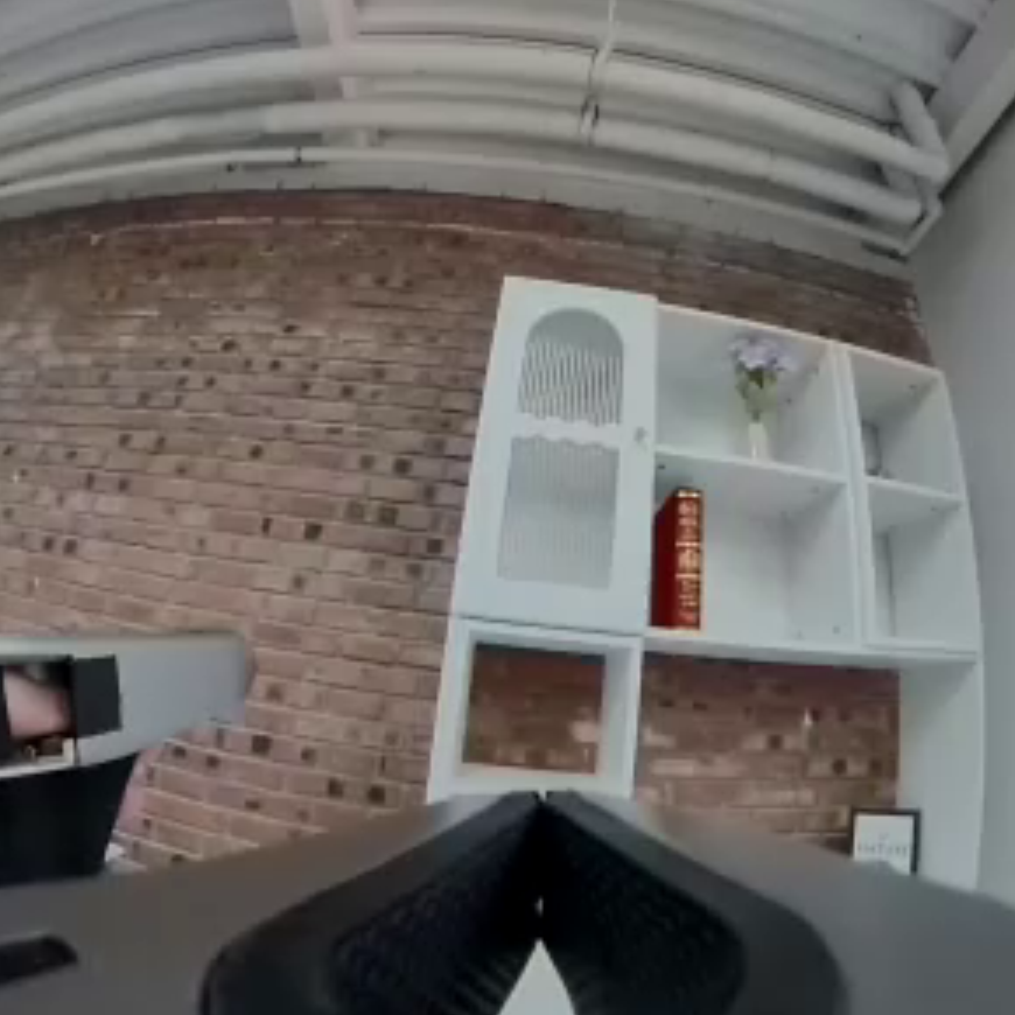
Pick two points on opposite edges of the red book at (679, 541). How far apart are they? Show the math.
Real span ≈ 25.3 cm
Endpoints: (679, 488), (679, 628)
Span in the image = 628 - 488 = 140 px
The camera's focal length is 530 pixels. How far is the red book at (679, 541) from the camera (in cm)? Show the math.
Distance from the camera = focal length · real span / span in the image = 530 · 25.3 / 140 = 95.8 cm
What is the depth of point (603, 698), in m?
0.979
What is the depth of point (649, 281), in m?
1.376
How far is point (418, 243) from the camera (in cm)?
137.7
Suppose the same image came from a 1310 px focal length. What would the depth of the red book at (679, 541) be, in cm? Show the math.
Distance from the camera = focal length · real span / span in the image = 1310 · 25.3 / 140 = 236.7 cm
